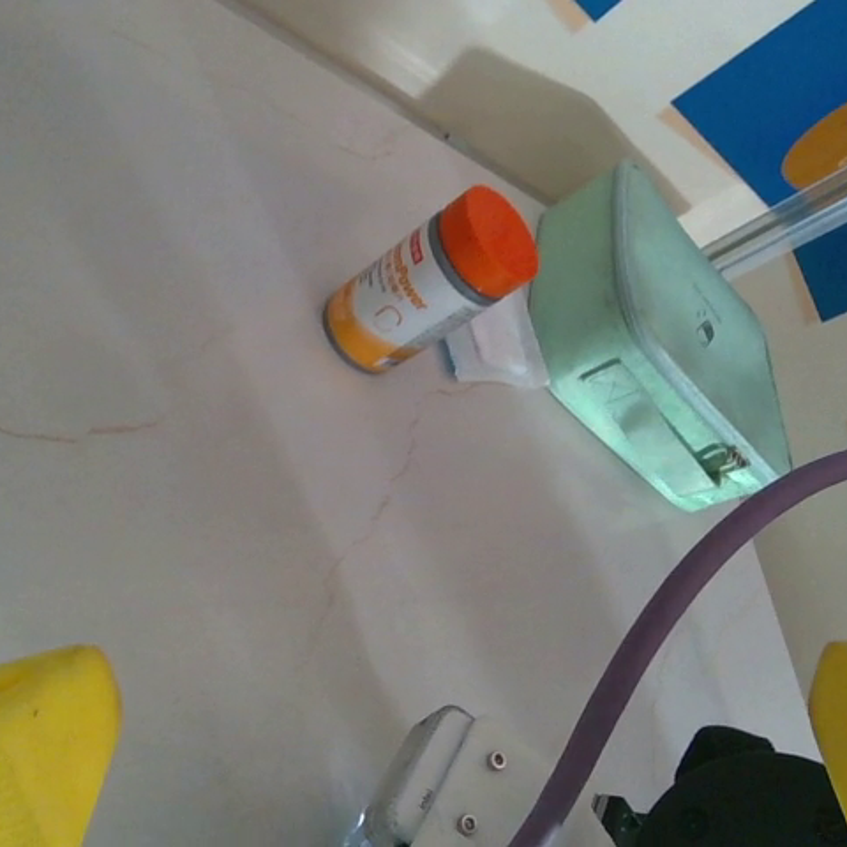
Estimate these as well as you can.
Q: Can you tell how far the orange-capped jar at [472, 254] is from the camera?
A: 31.0 centimeters
Q: How far from the mint green container at [655, 352] is the orange-capped jar at [472, 254]?
A: 20.6 centimeters
Q: would the orange-capped jar at [472, 254] be more than 9.6 centimeters across
True or false?
A: false
Q: How much does the orange-capped jar at [472, 254] measure along its longest side?
A: 11.7 centimeters
